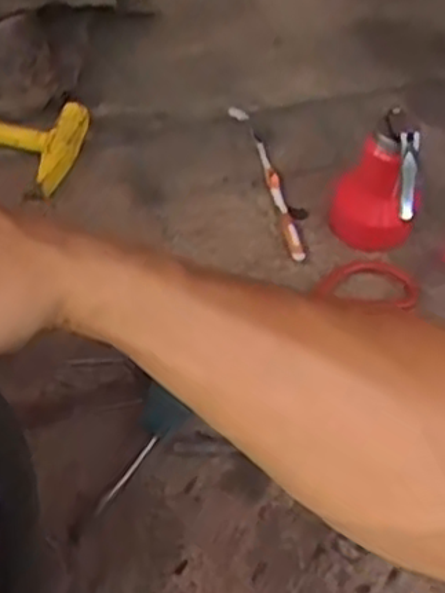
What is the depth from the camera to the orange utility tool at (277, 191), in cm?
82.1
